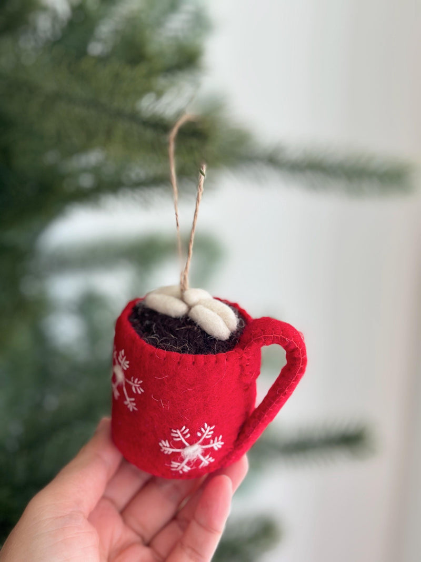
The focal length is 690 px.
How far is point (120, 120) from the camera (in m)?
0.329
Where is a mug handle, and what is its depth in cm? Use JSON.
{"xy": [282, 383], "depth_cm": 31.0}
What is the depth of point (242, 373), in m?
0.307
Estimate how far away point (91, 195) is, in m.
0.389
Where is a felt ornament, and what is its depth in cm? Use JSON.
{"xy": [193, 373], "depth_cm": 29.8}
